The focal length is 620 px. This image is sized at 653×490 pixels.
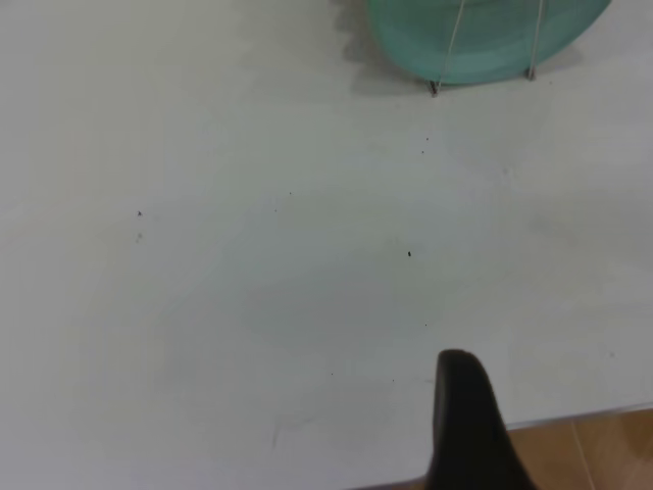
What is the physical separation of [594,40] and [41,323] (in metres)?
0.514

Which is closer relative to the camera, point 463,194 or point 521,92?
point 463,194

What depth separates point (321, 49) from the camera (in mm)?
573

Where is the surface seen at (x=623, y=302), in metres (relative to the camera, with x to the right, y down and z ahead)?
(0.204, 0.035, 0.442)

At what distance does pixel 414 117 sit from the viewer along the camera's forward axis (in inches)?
20.91

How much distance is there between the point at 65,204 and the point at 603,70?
0.465 metres

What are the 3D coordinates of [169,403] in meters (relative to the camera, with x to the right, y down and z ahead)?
(-0.113, 0.105, 0.434)

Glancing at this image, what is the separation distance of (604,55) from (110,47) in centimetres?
44.6

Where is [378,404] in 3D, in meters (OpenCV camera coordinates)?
(0.030, 0.103, 0.423)

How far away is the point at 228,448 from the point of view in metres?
0.417

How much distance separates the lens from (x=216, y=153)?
0.528 metres

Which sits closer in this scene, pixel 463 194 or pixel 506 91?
pixel 463 194

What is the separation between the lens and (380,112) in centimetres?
53.6

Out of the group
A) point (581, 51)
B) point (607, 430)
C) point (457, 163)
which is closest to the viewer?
point (607, 430)

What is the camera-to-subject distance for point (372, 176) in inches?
19.95

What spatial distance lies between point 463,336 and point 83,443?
0.270 metres

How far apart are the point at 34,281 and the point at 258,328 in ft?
0.595

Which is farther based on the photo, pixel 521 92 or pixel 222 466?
pixel 521 92

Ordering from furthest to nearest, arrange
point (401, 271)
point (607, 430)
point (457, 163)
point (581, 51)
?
1. point (581, 51)
2. point (457, 163)
3. point (401, 271)
4. point (607, 430)

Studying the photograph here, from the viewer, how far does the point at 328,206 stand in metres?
0.497

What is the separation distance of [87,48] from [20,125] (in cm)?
9.8

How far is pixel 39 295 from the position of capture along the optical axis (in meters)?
0.479

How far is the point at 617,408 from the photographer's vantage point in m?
0.410
